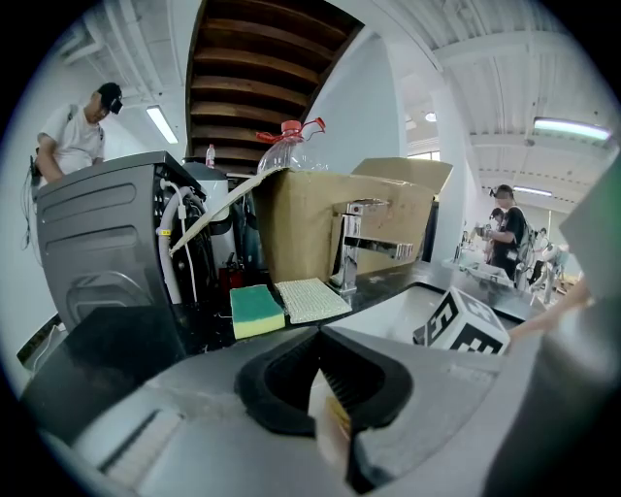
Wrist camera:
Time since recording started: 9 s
Relative to the camera, is the green-and-yellow sponge at (255, 309) nearer than the spot at pixel (390, 140)? (yes/no) yes
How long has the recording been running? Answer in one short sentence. The recording has been running for 9 seconds.
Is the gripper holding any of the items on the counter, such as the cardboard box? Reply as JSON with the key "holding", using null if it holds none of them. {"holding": null}
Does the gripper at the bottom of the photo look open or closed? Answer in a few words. It looks partly open.
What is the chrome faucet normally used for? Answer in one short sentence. It is used to turn on and direct running water.
